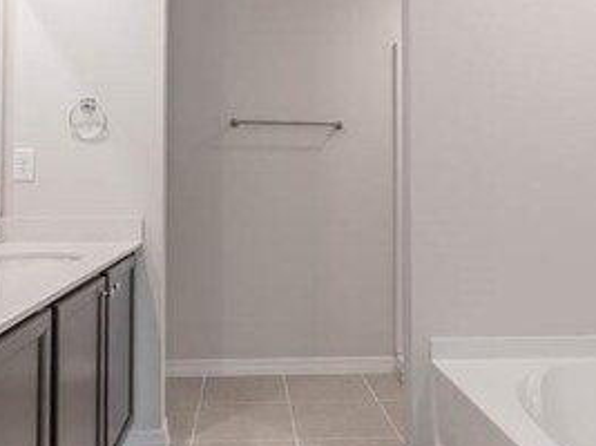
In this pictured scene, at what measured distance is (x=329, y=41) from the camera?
3386 mm

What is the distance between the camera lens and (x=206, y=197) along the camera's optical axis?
3401 mm

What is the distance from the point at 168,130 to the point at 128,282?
1.31 m

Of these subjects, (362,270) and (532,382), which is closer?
(532,382)

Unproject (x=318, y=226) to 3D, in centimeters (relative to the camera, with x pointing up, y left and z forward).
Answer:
(0, -11, 347)

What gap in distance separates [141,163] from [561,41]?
5.56 ft

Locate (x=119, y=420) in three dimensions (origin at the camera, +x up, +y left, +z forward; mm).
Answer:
(-703, 652, 2186)

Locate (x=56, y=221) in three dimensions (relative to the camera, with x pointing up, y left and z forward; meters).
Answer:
(0.01, 0.99, 2.37)

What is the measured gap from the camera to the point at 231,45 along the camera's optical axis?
3.34 meters

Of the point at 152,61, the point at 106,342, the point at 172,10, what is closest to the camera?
the point at 106,342

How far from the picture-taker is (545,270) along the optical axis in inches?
88.6

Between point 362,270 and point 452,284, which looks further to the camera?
point 362,270

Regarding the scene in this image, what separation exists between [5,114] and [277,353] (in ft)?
6.50

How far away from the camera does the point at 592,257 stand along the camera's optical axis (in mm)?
2263

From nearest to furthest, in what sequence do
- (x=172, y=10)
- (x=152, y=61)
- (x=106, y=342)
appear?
(x=106, y=342)
(x=152, y=61)
(x=172, y=10)

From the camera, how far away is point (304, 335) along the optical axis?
3.50 m

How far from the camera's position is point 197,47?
10.9 feet

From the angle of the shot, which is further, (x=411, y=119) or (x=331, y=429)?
(x=331, y=429)

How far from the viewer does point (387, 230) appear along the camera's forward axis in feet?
11.5

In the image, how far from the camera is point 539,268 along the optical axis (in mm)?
2248

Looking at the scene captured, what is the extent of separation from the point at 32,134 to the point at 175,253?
124cm

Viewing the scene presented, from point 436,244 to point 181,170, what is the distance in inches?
67.1

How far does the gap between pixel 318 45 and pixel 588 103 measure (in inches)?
64.3
